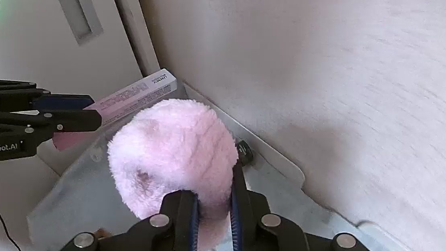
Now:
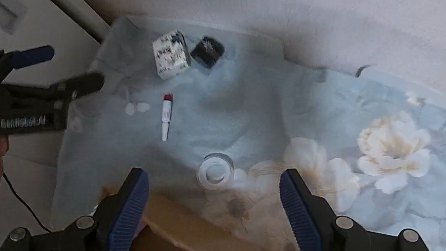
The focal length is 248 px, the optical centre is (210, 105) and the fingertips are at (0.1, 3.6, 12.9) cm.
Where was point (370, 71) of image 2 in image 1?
[369, 227]
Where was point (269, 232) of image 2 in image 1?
out of view
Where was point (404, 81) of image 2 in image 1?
[394, 244]
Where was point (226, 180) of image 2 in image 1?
out of view
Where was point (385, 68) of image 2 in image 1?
[384, 228]
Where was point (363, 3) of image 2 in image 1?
[387, 174]
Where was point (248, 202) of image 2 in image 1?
out of view
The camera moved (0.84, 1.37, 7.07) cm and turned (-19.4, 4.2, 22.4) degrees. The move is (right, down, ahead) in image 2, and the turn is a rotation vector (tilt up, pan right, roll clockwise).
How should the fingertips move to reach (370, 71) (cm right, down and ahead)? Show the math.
Match in image 1: (369, 227)
Lens distortion: too large to triangulate
Depth ~ 23.8 cm
Right of the camera ~ 18.1 cm
Down from the camera ~ -3.9 cm
From the fingertips = (right, down, depth) - fingertips = (18.1, -3.9, 23.8) - (0.1, 3.6, 12.9) = (18.0, -7.5, 10.9) cm
Would the fingertips close on that exact spot? no
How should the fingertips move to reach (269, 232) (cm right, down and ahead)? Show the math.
Match in image 1: out of view, so can't triangulate
Depth ~ 24.2 cm
Right of the camera ~ 6.5 cm
Down from the camera ~ 14.0 cm
From the fingertips = (right, down, depth) - fingertips = (6.5, 14.0, 24.2) - (0.1, 3.6, 12.9) = (6.4, 10.4, 11.3) cm
Would the fingertips close on that exact spot? no
